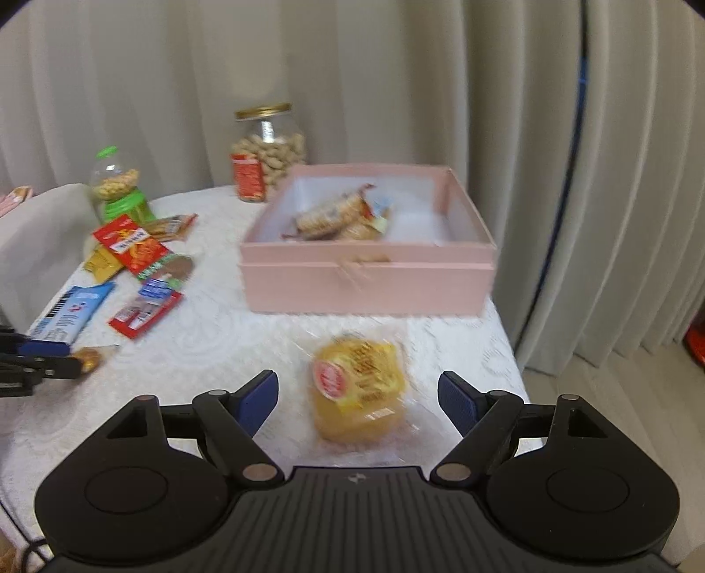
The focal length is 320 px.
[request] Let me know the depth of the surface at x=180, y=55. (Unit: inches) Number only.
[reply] 15.4
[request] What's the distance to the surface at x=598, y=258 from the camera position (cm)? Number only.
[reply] 55.5
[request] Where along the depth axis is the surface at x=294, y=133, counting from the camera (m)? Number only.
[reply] 0.444
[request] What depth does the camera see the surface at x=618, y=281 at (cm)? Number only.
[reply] 62.3
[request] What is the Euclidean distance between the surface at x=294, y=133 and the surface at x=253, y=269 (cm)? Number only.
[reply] 30.0
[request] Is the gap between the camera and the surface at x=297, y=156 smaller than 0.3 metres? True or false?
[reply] False
